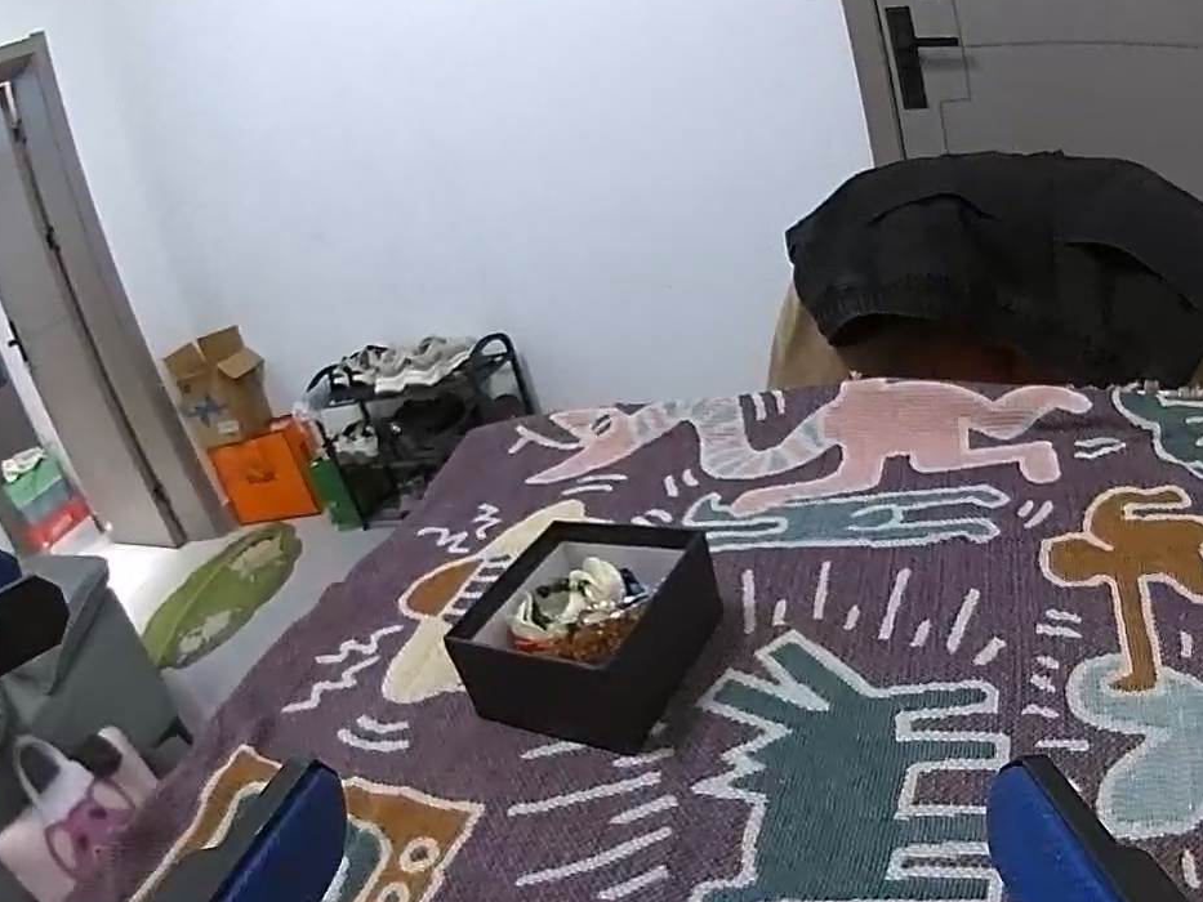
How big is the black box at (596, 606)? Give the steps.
True size ≈ 13.6 cm
Edge pixels: (521, 727), (647, 527)
Size in pixels = √((647 - 521)² + (727 - 527)²) = 236 px
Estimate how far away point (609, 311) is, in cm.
200.8
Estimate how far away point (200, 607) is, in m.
2.257
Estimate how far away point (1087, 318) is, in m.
0.663
